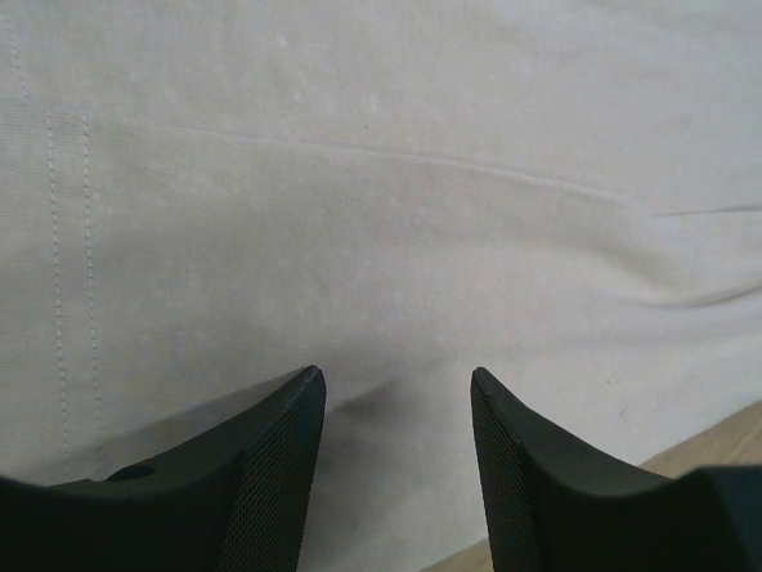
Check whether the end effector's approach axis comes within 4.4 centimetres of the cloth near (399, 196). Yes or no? yes
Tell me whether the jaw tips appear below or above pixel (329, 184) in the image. below
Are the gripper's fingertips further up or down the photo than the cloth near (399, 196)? down
